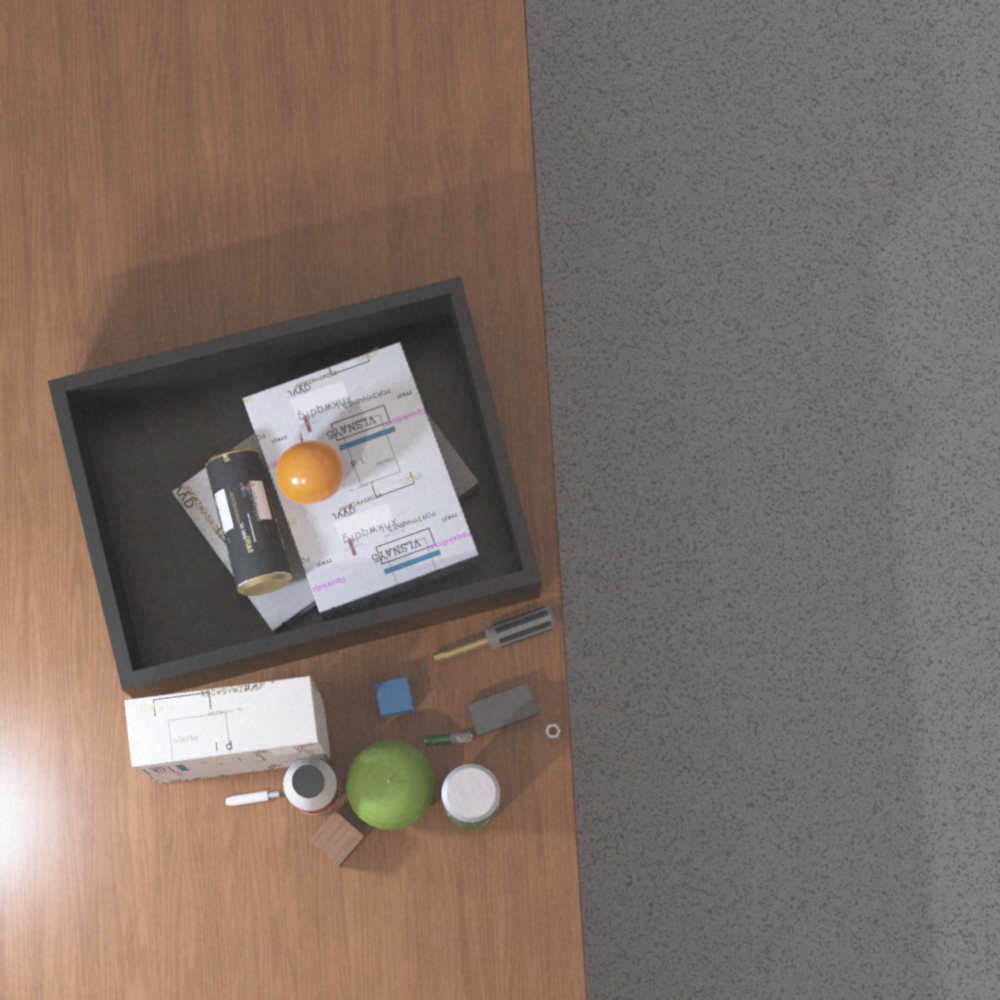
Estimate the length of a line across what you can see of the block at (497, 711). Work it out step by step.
True span ≈ 6.2 cm
Edge pixels: (472, 721), (533, 698)
Span in the image = √((533 - 472)² + (721 - 698)²) = 65 px
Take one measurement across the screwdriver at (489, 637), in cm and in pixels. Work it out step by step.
True span ≈ 12.2 cm
Edge pixels: (434, 658), (553, 615)
Span in the image = √((553 - 434)² + (658 - 615)²) = 127 px
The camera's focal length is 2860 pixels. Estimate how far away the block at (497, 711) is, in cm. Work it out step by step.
Depth = focal length × true span / span in the image = 2860 × 6.2 / 65 = 272.8 cm
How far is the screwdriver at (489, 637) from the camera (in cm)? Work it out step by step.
Depth = focal length × true span / span in the image = 2860 × 12.2 / 127 = 274.7 cm
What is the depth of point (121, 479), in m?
2.783
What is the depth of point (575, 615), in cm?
338.3
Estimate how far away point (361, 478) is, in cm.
272.3
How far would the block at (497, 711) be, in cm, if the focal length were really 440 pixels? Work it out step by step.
Depth = focal length × true span / span in the image = 440 × 6.2 / 65 = 42.0 cm
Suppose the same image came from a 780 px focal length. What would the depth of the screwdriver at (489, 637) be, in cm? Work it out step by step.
Depth = focal length × true span / span in the image = 780 × 12.2 / 127 = 74.9 cm
